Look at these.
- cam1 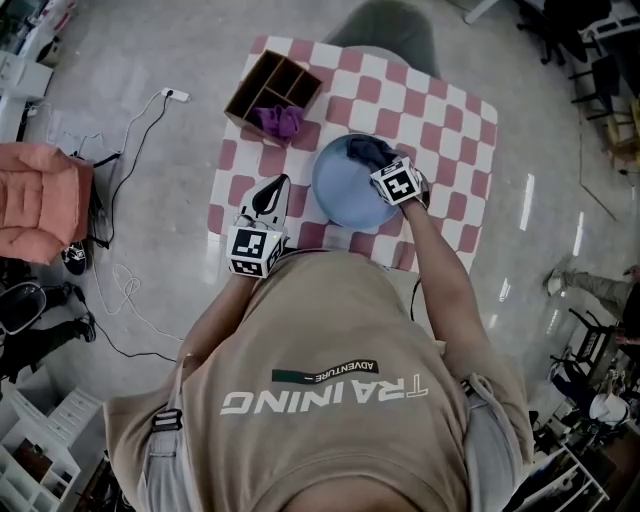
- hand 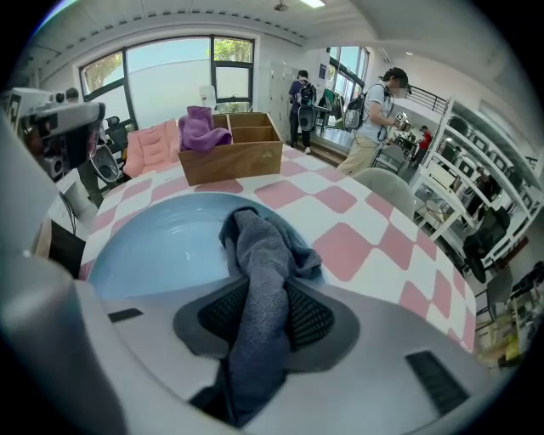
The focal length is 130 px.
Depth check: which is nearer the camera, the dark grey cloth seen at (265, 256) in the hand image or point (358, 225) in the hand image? the dark grey cloth seen at (265, 256) in the hand image
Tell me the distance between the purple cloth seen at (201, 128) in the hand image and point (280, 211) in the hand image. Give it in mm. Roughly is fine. approximately 189 millimeters
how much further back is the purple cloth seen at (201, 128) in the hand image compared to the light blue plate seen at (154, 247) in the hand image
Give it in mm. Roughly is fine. approximately 45 millimeters
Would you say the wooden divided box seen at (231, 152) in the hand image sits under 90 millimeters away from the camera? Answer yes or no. no
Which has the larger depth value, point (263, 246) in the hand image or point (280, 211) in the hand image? point (280, 211) in the hand image
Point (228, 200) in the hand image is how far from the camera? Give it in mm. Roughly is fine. approximately 161 millimeters
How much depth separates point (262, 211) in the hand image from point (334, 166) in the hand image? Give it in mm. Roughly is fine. approximately 2163 millimeters
